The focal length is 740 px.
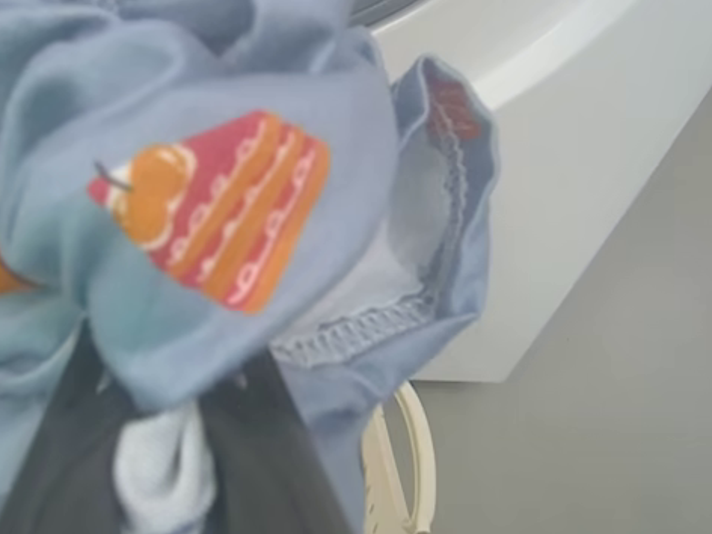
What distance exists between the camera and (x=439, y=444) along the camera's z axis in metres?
0.618

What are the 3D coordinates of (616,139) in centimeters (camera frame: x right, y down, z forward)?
(14.8, -7.5, 46.9)

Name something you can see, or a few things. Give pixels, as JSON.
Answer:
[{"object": "bunched garment", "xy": [162, 150]}]

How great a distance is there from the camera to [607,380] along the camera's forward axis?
711 mm

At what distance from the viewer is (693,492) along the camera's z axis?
0.657m

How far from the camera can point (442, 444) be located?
2.030 ft

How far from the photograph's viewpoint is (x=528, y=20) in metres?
0.408

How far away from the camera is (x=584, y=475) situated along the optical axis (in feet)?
2.091

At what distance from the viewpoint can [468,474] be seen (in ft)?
1.991

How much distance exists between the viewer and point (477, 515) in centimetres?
58.6
